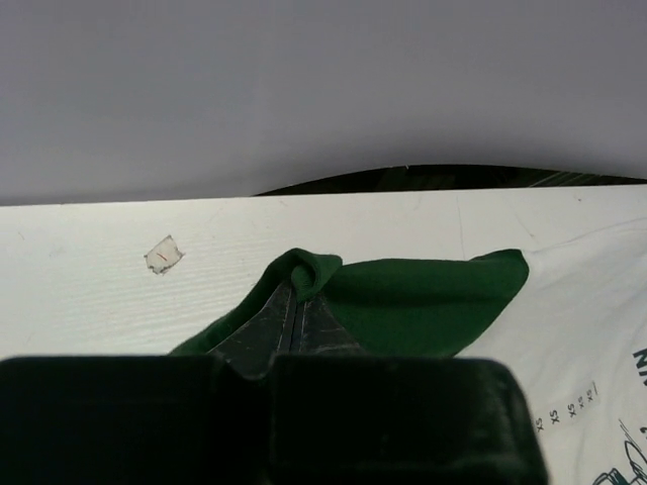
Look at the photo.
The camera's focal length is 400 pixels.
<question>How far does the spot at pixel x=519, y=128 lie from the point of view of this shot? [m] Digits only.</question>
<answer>0.45</answer>
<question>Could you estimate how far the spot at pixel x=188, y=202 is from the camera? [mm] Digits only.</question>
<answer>324</answer>
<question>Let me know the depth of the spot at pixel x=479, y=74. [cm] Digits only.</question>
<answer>35</answer>
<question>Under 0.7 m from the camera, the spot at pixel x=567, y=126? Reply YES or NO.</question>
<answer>YES.</answer>
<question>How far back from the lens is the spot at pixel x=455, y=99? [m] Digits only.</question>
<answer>0.37</answer>
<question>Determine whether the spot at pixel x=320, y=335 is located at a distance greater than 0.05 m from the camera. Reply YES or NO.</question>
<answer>YES.</answer>
